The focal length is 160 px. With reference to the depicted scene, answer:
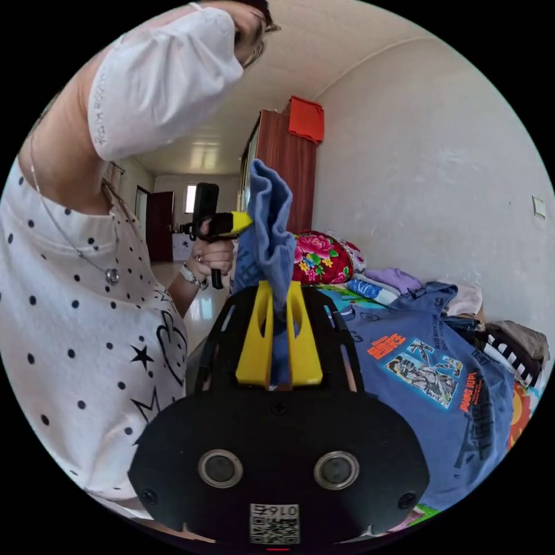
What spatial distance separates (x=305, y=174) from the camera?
1.423m

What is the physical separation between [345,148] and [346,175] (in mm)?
275

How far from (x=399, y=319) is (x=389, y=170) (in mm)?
973

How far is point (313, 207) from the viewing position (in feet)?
5.207

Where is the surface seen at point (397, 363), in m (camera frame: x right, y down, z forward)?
(0.279, 0.187, 0.291)

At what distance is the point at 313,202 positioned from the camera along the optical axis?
1573mm

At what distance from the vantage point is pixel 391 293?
0.635 meters

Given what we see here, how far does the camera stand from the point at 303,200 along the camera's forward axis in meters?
1.498

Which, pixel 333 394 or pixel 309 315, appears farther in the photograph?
pixel 309 315

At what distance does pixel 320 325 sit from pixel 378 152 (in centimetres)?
138.4

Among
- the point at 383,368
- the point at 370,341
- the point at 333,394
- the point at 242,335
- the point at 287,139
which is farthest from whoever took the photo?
the point at 287,139

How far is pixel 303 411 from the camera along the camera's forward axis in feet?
0.141

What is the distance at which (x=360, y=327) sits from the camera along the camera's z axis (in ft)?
1.507

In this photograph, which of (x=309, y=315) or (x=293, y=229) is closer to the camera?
(x=309, y=315)

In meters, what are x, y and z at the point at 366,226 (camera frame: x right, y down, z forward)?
(0.647, -0.413, 1.046)

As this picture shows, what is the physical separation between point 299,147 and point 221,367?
1901 millimetres

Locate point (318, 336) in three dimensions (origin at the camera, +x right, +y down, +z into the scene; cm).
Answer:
(2.0, 2.6, 7.6)

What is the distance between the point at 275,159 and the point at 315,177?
18.86 inches

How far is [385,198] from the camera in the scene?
2.817 ft

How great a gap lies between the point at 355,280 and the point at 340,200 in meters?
0.831

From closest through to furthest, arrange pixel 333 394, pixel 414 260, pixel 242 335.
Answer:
pixel 333 394 < pixel 242 335 < pixel 414 260

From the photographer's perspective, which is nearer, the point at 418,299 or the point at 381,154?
the point at 418,299

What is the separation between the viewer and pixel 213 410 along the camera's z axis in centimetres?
4.2
